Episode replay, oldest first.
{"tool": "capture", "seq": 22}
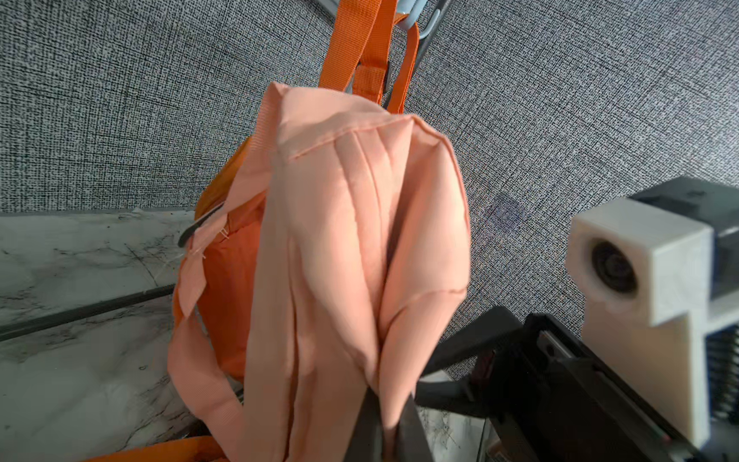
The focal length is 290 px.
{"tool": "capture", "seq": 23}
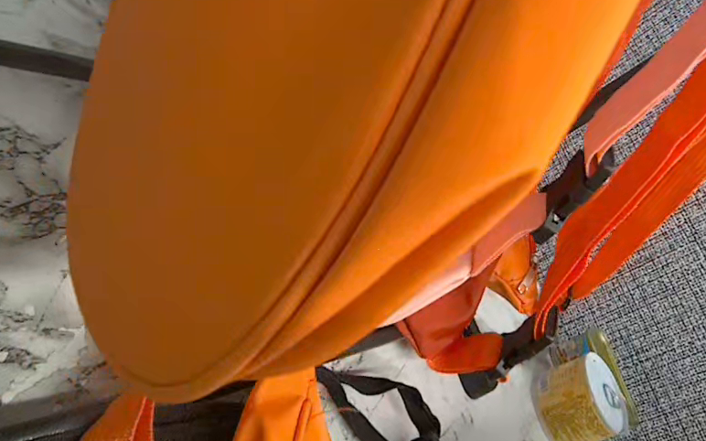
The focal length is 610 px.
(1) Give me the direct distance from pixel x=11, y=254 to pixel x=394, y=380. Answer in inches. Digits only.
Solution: 10.4
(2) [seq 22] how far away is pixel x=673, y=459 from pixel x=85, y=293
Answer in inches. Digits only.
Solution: 20.8
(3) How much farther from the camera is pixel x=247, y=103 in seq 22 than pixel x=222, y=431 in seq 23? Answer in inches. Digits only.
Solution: 10.0
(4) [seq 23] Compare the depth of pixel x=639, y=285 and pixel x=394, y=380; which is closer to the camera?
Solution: pixel x=394, y=380
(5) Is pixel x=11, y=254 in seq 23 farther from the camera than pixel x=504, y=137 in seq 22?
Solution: No.
